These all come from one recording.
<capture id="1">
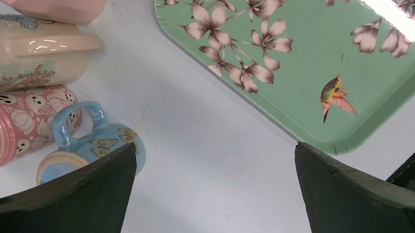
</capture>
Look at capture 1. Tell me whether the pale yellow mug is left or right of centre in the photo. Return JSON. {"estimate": "left"}
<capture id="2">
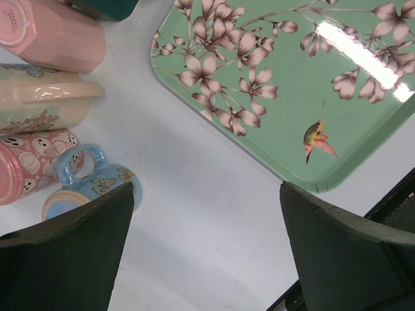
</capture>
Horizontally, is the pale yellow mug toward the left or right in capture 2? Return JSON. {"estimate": "left"}
